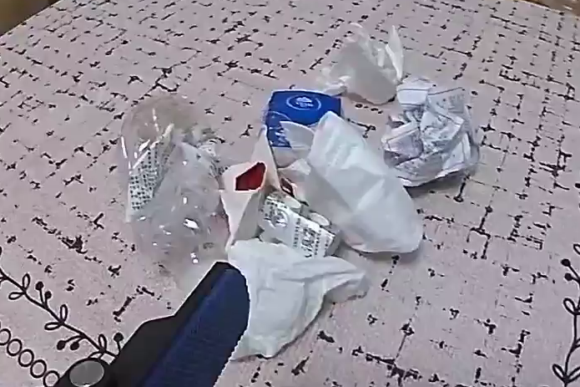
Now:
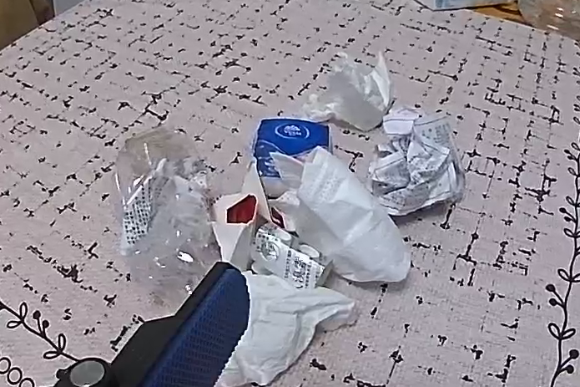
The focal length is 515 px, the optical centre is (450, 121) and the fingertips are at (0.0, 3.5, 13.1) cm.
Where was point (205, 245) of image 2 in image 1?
[213, 213]
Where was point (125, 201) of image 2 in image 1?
[131, 165]
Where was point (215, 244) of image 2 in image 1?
[223, 213]
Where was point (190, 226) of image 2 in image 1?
[198, 194]
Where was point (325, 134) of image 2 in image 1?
[337, 107]
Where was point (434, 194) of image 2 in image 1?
[447, 165]
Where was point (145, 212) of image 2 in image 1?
[151, 177]
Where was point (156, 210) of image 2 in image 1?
[163, 176]
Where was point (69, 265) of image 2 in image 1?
[74, 236]
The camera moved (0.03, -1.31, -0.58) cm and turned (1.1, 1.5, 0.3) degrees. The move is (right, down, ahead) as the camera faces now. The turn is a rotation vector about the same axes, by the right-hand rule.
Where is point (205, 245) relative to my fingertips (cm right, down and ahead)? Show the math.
In image 1: (213, 213)
Lens distortion: too large to triangulate
Depth by eye ~ 26.4 cm
Right of the camera ~ -14.0 cm
Down from the camera ~ 7.0 cm
From the fingertips = (right, down, depth) - fingertips = (-14.0, 7.0, 26.4) - (0.0, 3.5, 13.1) = (-14.0, 3.5, 13.3) cm
Is that point where the fingertips would close? no
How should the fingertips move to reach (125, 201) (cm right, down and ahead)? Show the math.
In image 1: (131, 165)
Lens distortion: too large to triangulate
Depth by eye ~ 21.9 cm
Right of the camera ~ -16.3 cm
Down from the camera ~ 4.0 cm
From the fingertips = (right, down, depth) - fingertips = (-16.3, 4.0, 21.9) - (0.0, 3.5, 13.1) = (-16.3, 0.5, 8.8) cm
Is that point where the fingertips would close? no
